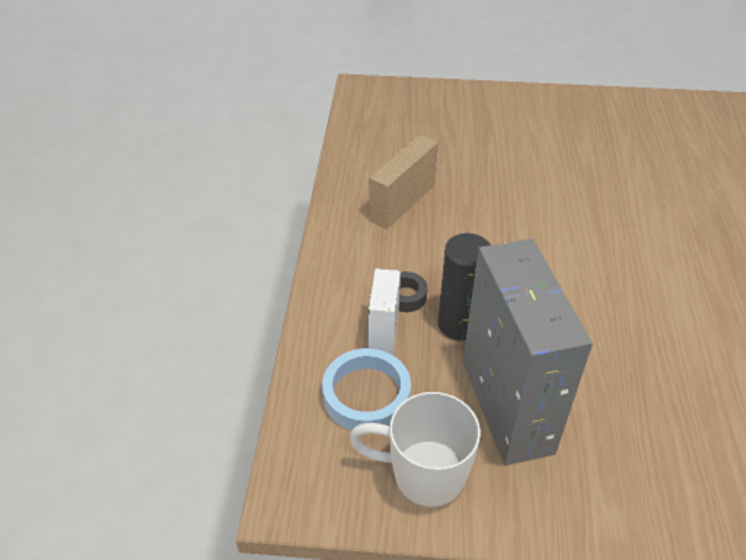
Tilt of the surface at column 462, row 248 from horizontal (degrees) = 0
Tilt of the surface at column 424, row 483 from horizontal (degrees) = 87
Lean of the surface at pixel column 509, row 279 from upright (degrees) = 90
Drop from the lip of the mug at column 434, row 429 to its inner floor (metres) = 0.079
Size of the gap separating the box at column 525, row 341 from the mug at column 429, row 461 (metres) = 0.036
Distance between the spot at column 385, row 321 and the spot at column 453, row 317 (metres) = 0.085
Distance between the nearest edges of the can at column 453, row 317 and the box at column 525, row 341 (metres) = 0.028
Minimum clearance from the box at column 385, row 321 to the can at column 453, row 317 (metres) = 0.049
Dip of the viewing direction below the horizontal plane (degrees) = 46
